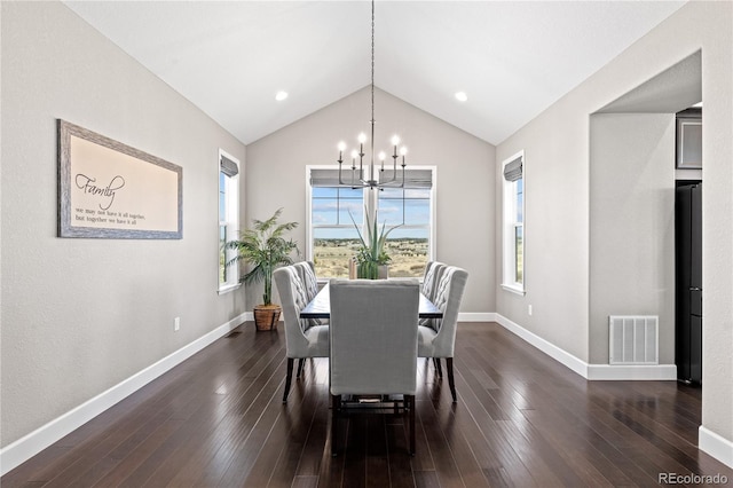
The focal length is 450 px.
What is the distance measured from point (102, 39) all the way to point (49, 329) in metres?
1.97

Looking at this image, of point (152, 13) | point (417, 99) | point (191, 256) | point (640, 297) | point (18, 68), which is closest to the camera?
point (18, 68)

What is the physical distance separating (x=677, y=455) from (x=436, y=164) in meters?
4.69

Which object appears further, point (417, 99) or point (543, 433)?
point (417, 99)

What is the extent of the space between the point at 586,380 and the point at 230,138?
490 centimetres

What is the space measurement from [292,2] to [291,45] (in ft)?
2.17

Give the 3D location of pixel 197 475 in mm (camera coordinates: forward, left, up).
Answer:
(2209, 838, -1150)

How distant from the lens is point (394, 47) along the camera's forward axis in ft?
16.5

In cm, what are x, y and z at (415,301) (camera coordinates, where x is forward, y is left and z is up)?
(248, -27, -32)

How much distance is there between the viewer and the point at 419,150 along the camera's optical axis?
21.2ft

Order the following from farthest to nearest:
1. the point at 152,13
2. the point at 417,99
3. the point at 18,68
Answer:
the point at 417,99
the point at 152,13
the point at 18,68

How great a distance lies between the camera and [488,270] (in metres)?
6.50

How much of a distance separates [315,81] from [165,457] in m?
4.43

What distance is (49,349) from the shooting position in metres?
2.57

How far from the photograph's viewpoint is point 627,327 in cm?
382

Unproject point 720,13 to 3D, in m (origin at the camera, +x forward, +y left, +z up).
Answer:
(2.40, -1.91, 1.24)

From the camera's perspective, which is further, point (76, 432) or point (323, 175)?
point (323, 175)

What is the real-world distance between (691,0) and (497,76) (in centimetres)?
202

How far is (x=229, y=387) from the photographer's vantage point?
357 cm

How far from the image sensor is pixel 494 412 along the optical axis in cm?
305

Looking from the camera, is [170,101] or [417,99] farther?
[417,99]

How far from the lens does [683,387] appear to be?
3.60 m

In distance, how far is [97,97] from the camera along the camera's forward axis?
303 cm
